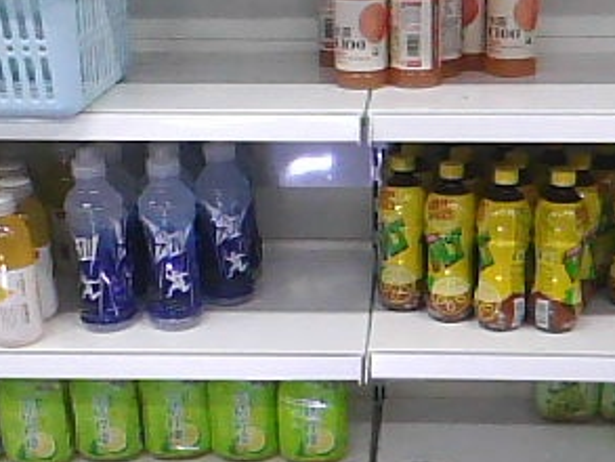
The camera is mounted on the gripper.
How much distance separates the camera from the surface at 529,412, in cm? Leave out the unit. 157.7
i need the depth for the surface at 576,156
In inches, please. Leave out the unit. 49.4
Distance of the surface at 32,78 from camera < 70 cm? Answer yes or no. No.
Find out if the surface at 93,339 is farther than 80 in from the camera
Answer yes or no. No.
